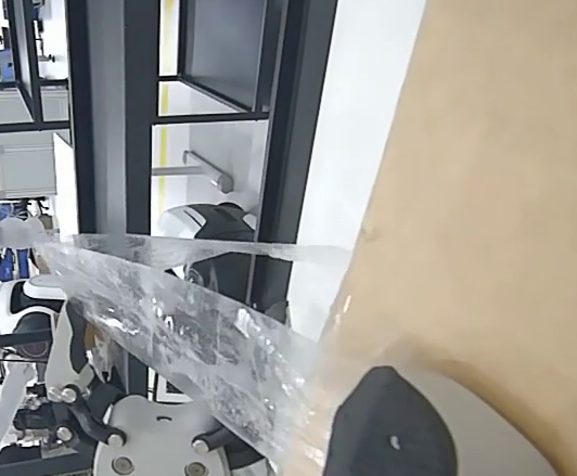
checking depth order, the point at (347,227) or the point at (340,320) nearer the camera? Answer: The point at (340,320)
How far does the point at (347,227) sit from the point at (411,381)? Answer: 30.2 cm
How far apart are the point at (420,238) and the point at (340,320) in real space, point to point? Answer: 3.1 cm
